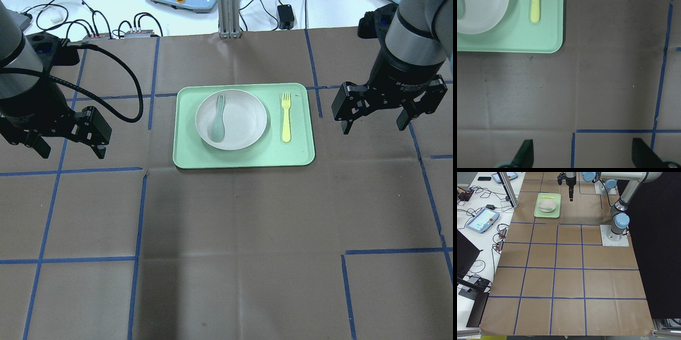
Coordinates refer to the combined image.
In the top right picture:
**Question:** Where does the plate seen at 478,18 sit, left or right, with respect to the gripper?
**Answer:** Left, judging by the image.

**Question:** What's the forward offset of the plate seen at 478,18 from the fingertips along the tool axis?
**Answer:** About 26.2 centimeters, forward only.

